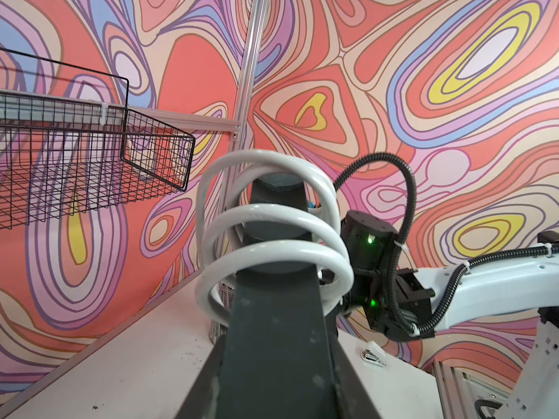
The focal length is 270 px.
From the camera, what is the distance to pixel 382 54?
2.170ft

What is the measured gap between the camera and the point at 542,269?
339mm

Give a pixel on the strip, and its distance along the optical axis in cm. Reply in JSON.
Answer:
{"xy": [273, 253], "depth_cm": 9.4}

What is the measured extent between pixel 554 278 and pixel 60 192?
71.3 cm

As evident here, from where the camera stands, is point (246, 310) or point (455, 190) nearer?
point (246, 310)

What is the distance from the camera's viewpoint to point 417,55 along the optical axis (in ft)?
2.083

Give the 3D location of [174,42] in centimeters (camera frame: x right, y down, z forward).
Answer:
(-22.6, -33.6, 55.6)

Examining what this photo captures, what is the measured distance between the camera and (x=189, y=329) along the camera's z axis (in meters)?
0.658

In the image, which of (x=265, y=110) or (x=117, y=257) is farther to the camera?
(x=265, y=110)

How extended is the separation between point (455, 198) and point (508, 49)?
0.315 metres

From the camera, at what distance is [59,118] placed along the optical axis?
36.4 cm

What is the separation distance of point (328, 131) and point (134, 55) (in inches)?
19.22

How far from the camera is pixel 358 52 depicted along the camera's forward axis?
2.231 feet

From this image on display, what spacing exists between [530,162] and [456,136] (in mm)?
156

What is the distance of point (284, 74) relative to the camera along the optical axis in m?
0.763

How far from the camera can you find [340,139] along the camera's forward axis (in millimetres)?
739

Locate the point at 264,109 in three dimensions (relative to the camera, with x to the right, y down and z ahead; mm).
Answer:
(-47, -287, 807)

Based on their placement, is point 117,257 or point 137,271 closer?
point 117,257
